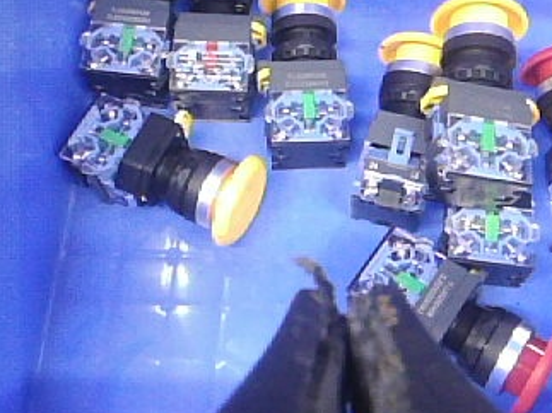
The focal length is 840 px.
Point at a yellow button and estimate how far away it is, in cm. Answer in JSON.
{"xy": [241, 191], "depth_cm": 32.9}
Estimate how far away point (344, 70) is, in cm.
35.0
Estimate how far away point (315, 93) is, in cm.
34.7
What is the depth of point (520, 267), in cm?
32.1
